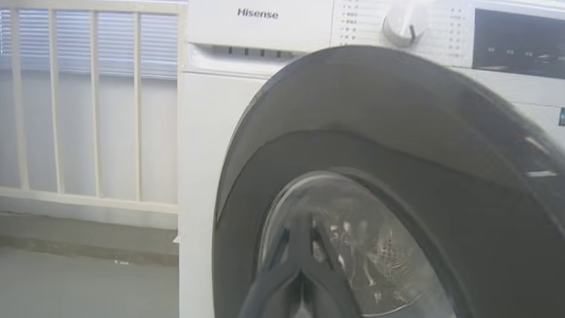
Query: the spot at pixel [136, 50] vs the spot at pixel [92, 316], which is further away
Result: The spot at pixel [136, 50].
Query: Distance of the spot at pixel [92, 316] relative to the spot at pixel [131, 147]? A rough figure will do.
Result: About 60 cm.
Query: Please tell me the depth of the spot at pixel [131, 147] as seen from the camera. A rough figure will do.
Result: About 126 cm.
Query: Judging from the image, how far is the spot at pixel [136, 50] from the spot at pixel [531, 66]? A rough figure will do.
Result: About 117 cm.
